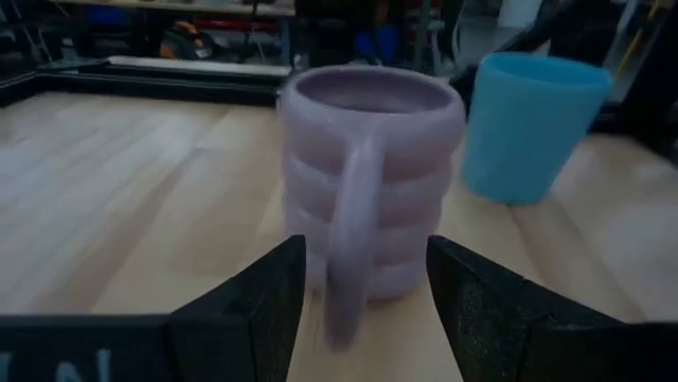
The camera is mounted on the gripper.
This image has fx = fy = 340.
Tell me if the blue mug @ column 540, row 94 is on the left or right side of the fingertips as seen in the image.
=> Right.
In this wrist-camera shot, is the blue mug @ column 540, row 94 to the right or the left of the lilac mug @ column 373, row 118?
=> Right.
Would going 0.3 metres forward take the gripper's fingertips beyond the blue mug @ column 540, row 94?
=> Yes.
